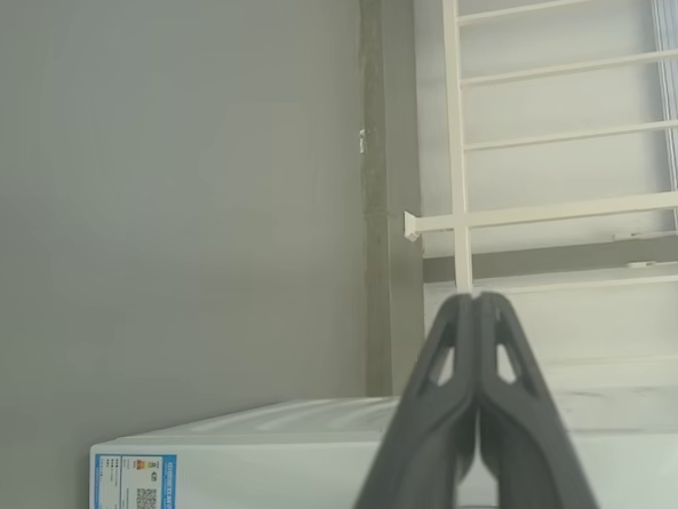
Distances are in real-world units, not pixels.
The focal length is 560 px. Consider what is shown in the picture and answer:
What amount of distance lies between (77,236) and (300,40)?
0.682 m

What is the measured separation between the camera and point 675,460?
0.413 metres

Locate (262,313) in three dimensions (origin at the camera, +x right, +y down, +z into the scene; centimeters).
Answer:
(-11.9, 9.9, 99.9)

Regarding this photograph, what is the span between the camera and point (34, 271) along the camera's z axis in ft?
2.187

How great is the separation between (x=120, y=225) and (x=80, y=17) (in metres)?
0.253

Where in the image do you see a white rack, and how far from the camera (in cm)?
(606, 96), 119.1 cm

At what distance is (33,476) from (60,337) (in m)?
0.135

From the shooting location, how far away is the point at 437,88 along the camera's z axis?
140.7 centimetres

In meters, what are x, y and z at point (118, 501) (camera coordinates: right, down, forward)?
(-0.211, 0.244, 0.642)

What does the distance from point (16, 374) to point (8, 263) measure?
108 mm

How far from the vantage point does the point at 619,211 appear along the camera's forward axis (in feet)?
3.696

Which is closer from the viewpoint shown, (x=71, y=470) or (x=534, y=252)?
(x=71, y=470)

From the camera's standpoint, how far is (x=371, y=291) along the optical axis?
1337 mm

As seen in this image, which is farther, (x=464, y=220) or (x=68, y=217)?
(x=464, y=220)

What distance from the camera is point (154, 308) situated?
803mm

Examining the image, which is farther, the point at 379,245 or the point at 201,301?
the point at 379,245

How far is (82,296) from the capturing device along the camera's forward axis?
0.714 metres

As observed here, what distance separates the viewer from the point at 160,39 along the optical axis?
85.3 centimetres
